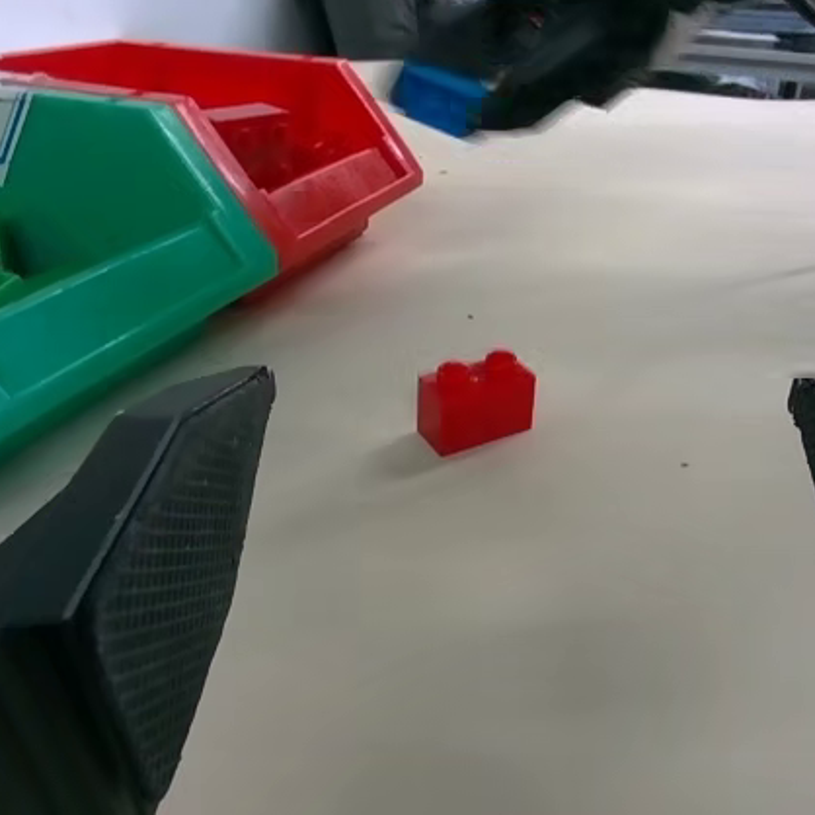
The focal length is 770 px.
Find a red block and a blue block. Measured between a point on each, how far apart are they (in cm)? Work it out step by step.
Red block: pixel (470, 404), depth: about 22.2 cm
Blue block: pixel (435, 98), depth: about 27.6 cm
Offset across the image: about 10.8 cm
Depth offset = 27.6 - 22.2 = 5.4 cm
Total distance = sqrt(offset across the image^2 + depth offset^2) = sqrt(10.8^2 + 5.4^2) = 12.1 cm
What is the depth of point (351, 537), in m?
0.194
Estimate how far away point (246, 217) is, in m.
0.265
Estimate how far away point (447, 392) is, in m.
0.219
